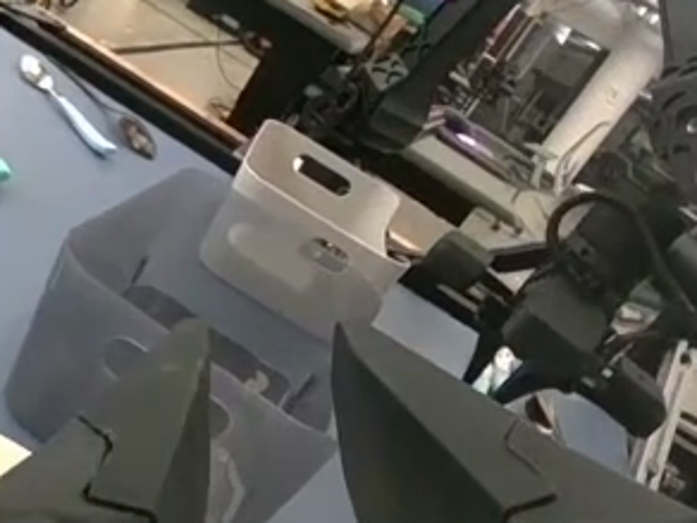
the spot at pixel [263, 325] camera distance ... 48.2 cm.
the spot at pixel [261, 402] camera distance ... 27.6 cm.
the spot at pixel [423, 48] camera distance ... 71.8 cm.
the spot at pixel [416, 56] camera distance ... 72.0 cm.
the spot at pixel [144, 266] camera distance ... 46.4 cm.
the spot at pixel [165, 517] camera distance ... 6.2 cm.
